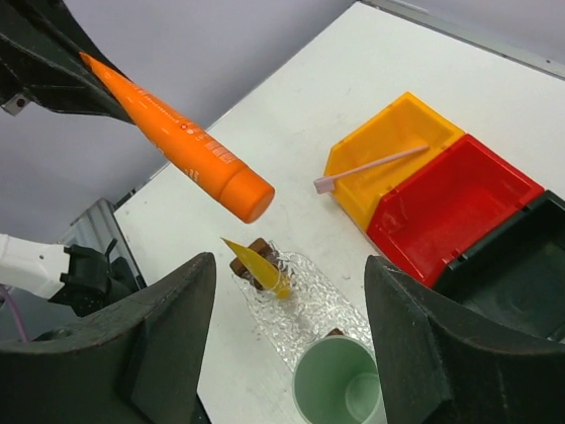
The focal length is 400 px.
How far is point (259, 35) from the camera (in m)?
0.861
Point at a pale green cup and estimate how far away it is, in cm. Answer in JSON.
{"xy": [337, 388], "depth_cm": 45.9}
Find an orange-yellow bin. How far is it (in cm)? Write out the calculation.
Pixel: (406, 124)
Edge pixels: (338, 199), (430, 109)
Size in the image = √((430 − 338)² + (199 − 109)²) = 129 px
Physical size ≈ 18.0 cm
Depth = focal length × physical size / size in the image = 400 × 18.0 / 129 = 55.8 cm
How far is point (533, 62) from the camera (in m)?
0.621
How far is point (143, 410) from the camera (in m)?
0.080
